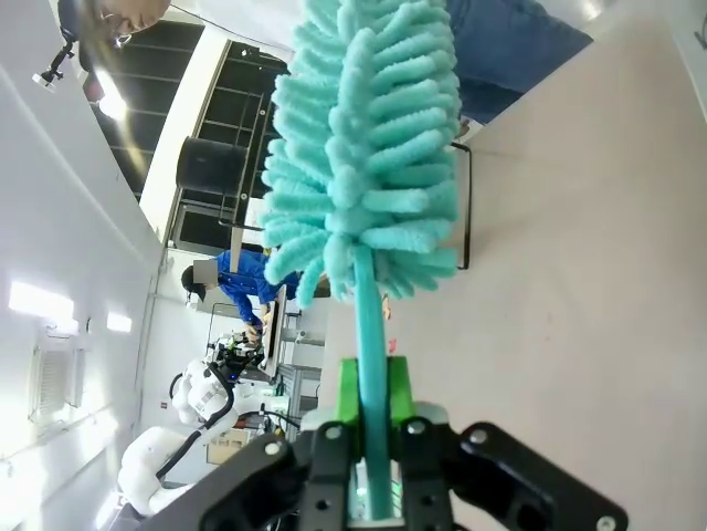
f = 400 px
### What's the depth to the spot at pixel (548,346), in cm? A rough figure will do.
about 39 cm

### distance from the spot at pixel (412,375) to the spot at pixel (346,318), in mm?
about 457 mm

